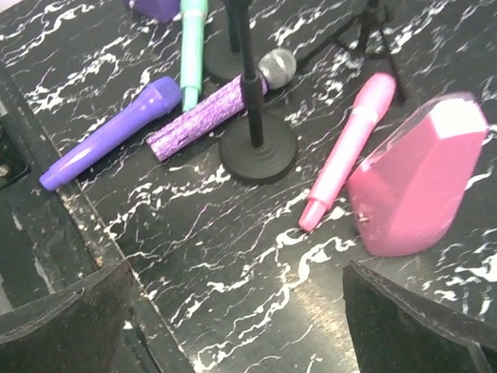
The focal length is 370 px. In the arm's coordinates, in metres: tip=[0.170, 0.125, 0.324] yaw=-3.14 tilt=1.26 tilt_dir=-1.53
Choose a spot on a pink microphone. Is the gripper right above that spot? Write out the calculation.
Pink microphone: pixel (372, 102)
Spot straight below the gripper: (264, 338)
Error right in the picture ≈ 0.148 m
Error up in the picture ≈ 0.288 m
Picture right, in the arm's axes = (cos(yaw), sin(yaw)) = (cos(-3.14), sin(-3.14)) = (-1.000, -0.002)
Picture up, in the arm's axes = (-sin(yaw), cos(yaw)) = (0.002, -1.000)
Move = error right × picture right + error up × picture up = 0.148 × (-1.000, -0.002) + 0.288 × (0.002, -1.000) = (-0.147, -0.288) m
Target = tip + move = (0.170, 0.125) + (-0.147, -0.288) = (0.023, -0.163) m
Distance to move = √((-0.147)² + (-0.288)²) = 0.323 m
Lined up (within 0.02 m)? 0.323 ≥ 0.02, so no
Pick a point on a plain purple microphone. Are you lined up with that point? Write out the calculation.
Plain purple microphone: pixel (157, 100)
Spot straight below the gripper: (264, 338)
Error right in the picture ≈ -0.140 m
Error up in the picture ≈ 0.314 m
Picture right, in the arm's axes = (cos(yaw), sin(yaw)) = (cos(-3.14), sin(-3.14)) = (-1.000, -0.002)
Picture up, in the arm's axes = (-sin(yaw), cos(yaw)) = (0.002, -1.000)
Move = error right × picture right + error up × picture up = -0.140 × (-1.000, -0.002) + 0.314 × (0.002, -1.000) = (0.141, -0.314) m
Target = tip + move = (0.170, 0.125) + (0.141, -0.314) = (0.311, -0.189) m
Distance to move = √(0.141² + (-0.314)²) = 0.344 m
Lined up (within 0.02 m)? 0.344 ≥ 0.02, so no
